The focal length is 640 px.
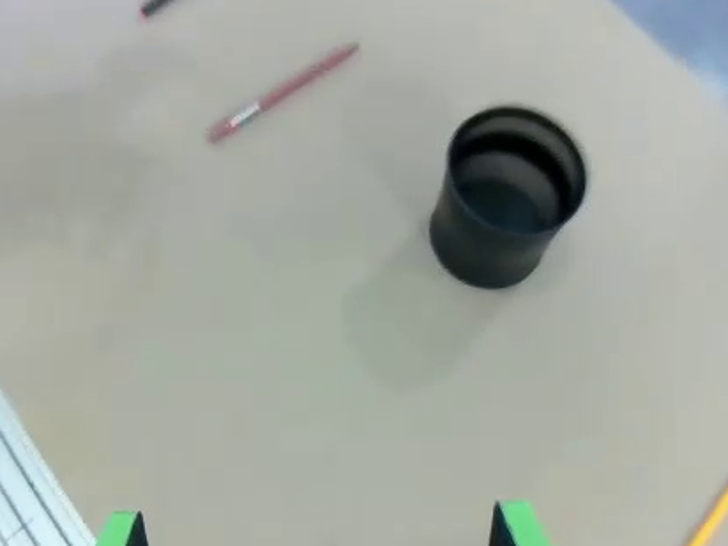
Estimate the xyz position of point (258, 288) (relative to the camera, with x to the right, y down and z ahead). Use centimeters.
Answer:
(-7.2, 1.1, 44.3)

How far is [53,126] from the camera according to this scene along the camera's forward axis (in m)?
0.489

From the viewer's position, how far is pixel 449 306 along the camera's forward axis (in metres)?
0.437

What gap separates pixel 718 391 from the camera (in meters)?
0.416

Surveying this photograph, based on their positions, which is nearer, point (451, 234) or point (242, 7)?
point (451, 234)

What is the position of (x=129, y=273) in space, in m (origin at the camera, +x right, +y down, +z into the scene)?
(-0.169, -0.002, 0.448)

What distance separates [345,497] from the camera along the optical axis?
1.306 ft

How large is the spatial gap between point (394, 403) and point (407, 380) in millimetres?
17

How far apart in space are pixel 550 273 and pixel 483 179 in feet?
0.264

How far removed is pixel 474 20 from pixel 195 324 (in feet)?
1.101

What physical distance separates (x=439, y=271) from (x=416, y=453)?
125mm

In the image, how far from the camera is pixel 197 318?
17.18 inches

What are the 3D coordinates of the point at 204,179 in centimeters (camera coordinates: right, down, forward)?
(-11.8, -7.1, 46.9)

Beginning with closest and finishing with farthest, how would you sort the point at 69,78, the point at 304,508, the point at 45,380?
the point at 304,508
the point at 45,380
the point at 69,78

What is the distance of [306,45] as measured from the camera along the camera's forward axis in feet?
1.661

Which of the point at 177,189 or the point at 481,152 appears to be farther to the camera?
the point at 177,189

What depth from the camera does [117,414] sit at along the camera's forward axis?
416mm

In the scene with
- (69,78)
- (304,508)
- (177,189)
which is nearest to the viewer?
(304,508)

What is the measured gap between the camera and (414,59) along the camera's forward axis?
501mm

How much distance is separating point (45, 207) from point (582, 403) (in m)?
0.427

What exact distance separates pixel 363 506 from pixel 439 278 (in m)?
0.162

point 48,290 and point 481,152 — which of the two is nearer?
point 481,152

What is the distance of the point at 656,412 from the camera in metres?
0.412
